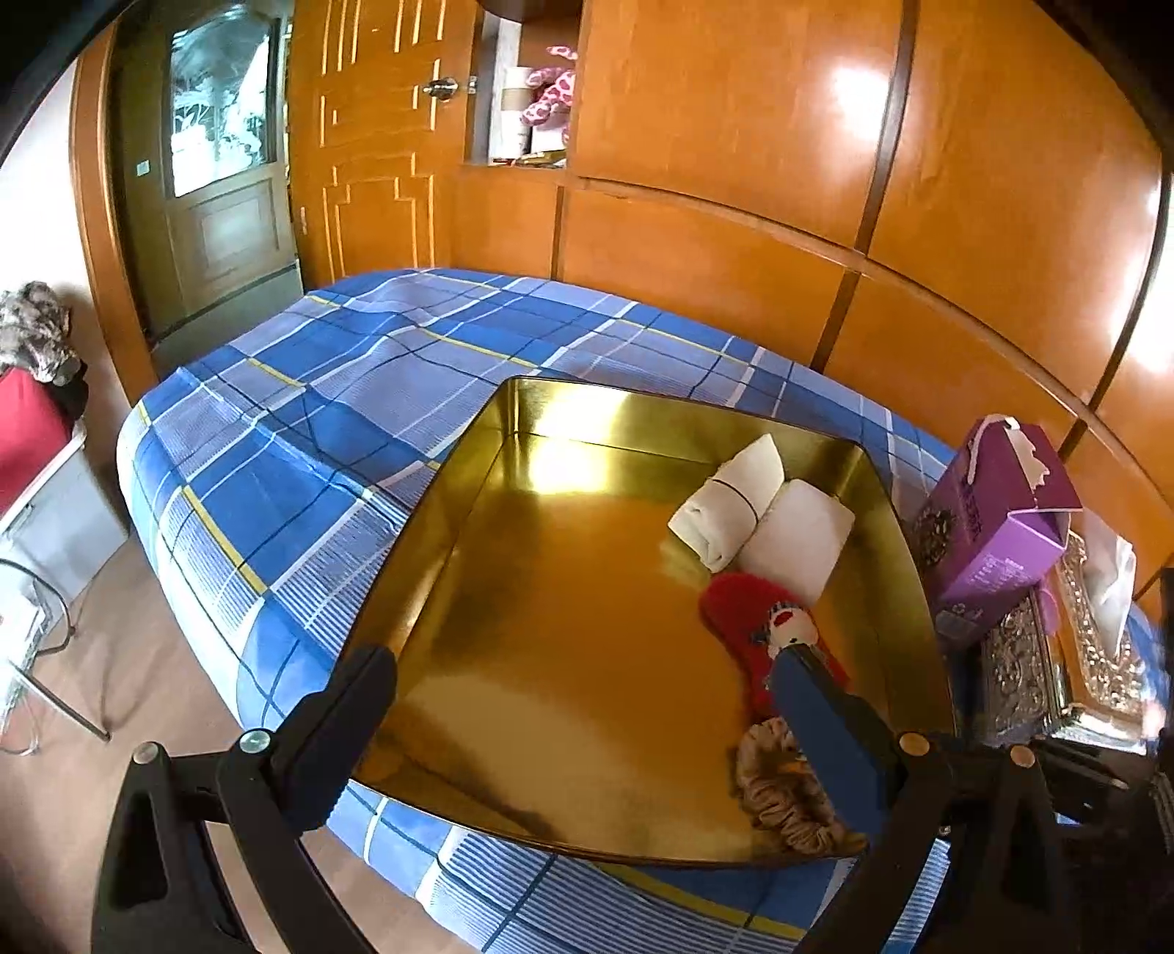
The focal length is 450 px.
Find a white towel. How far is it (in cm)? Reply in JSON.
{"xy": [715, 521], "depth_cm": 25.4}
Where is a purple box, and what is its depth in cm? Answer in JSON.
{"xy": [968, 561], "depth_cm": 18.8}
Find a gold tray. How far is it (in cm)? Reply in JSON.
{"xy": [569, 710], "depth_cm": 20.4}
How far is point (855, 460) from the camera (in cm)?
29.5
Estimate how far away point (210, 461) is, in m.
0.290
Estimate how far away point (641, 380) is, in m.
0.405
